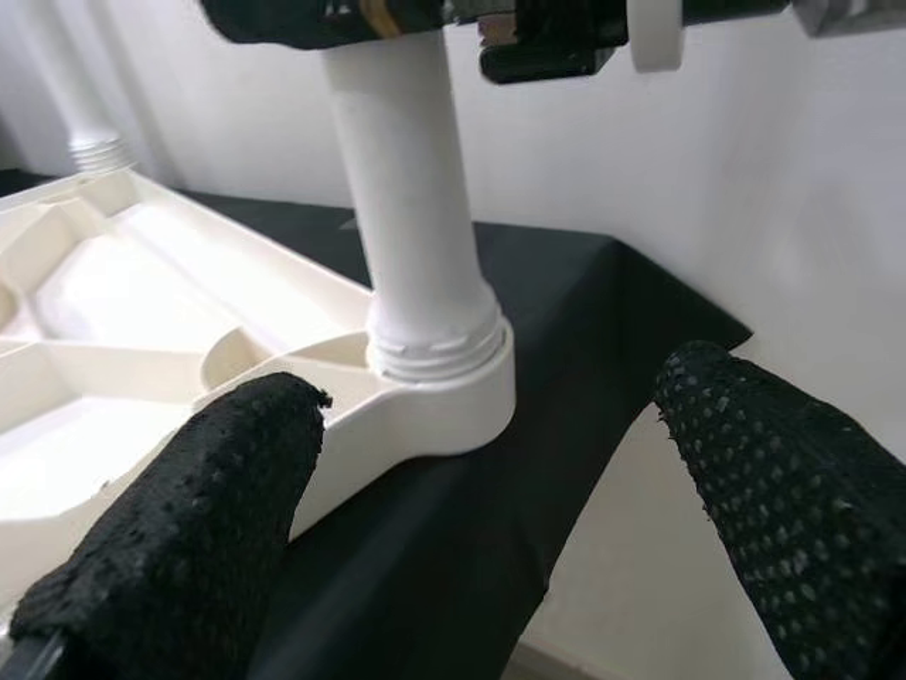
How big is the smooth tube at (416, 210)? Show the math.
Actual size ≈ 10.8 cm
Edges: (390, 40), (443, 378)
Apparent size = sqrt((443 - 390)^2 + (378 - 40)^2) = 342 px
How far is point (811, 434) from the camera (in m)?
0.069
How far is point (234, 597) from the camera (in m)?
0.066
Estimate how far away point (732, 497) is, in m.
0.079
